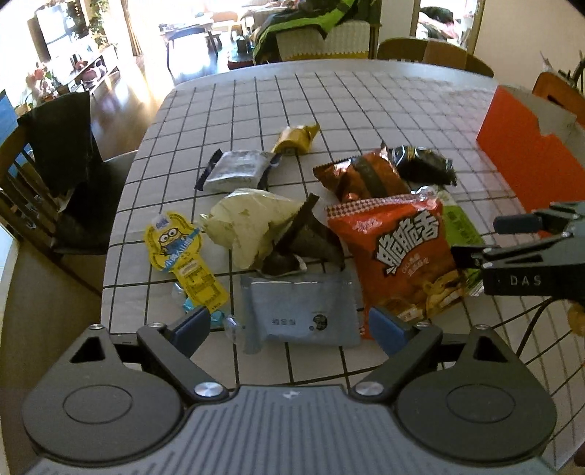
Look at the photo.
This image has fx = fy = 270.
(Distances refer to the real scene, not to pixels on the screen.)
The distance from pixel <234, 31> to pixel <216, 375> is 434.1 centimeters.
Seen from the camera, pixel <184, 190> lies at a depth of 28.7 centimeters.
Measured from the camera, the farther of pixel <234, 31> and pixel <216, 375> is pixel <234, 31>.
